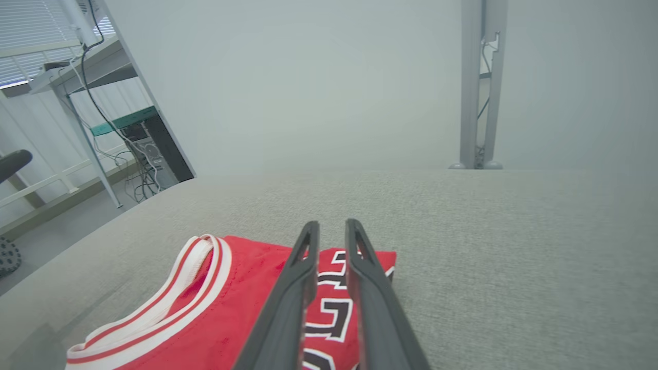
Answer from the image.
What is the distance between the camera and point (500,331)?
The depth at point (500,331) is 151 mm.
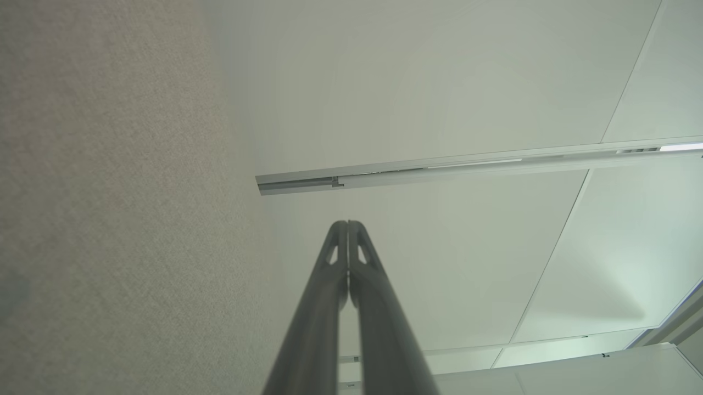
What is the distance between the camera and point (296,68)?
The depth at point (296,68) is 445 mm.
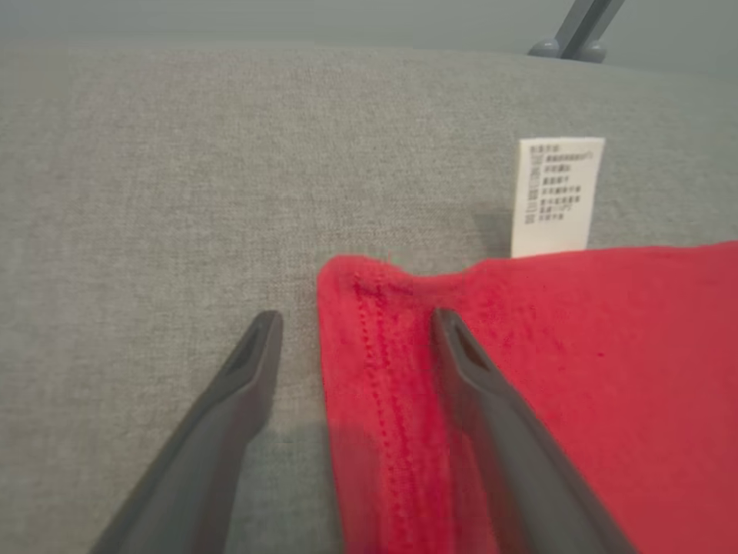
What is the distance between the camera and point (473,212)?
The depth at point (473,212) is 136 mm.
